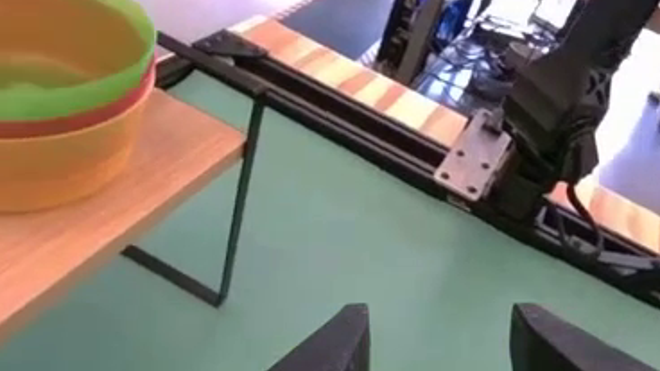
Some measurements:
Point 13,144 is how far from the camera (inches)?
9.2in
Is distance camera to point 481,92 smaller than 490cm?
yep
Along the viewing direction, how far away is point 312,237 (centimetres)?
51.8cm
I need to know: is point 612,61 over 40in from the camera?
nope
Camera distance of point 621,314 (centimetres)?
52.5cm
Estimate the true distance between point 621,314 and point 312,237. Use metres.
0.304m
